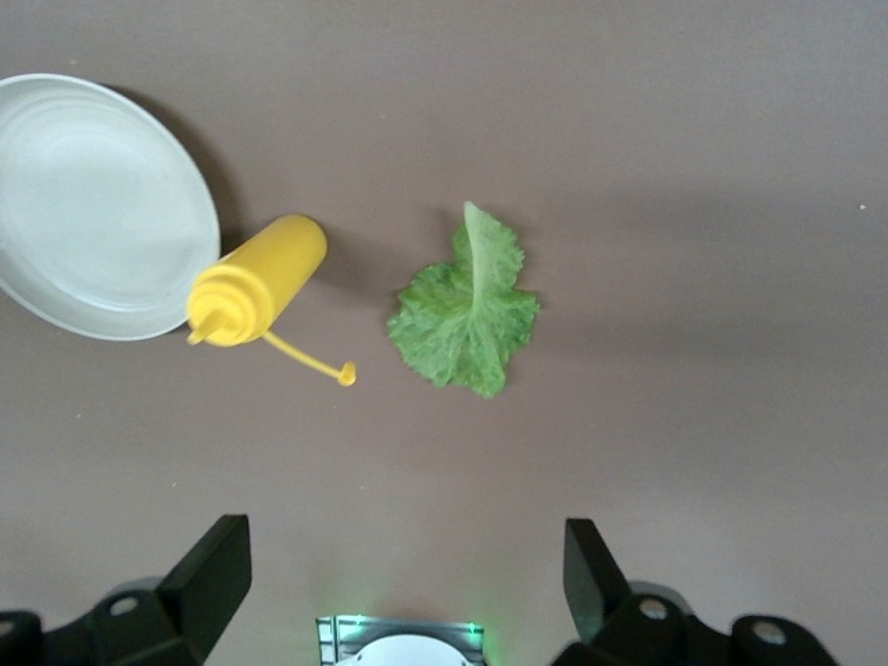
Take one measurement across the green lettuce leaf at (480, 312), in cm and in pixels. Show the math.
True size: about 10.6 cm
Opposite edges: (420, 270), (525, 344)
Apparent size = sqrt((525 - 420)^2 + (344 - 270)^2) = 128 px
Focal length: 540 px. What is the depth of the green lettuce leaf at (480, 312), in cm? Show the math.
Distance = focal length * true size / apparent size = 540 * 10.6 / 128 = 44.7 cm
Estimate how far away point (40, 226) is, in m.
0.424
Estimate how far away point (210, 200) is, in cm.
39.1
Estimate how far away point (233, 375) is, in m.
0.484
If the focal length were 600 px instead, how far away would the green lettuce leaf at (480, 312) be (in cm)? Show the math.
Distance = focal length * true size / apparent size = 600 * 10.6 / 128 = 49.7 cm
